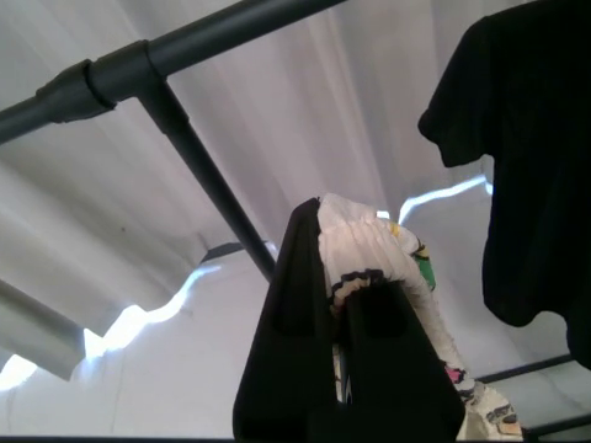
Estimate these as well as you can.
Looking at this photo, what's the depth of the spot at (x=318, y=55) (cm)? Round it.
The depth is 107 centimeters.
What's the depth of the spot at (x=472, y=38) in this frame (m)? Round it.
The spot at (x=472, y=38) sits about 0.41 meters away.
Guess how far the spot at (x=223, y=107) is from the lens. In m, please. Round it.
Its depth is about 1.15 meters.
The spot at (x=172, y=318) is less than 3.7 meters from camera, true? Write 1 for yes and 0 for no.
1
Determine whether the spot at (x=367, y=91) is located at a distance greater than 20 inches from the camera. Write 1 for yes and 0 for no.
1
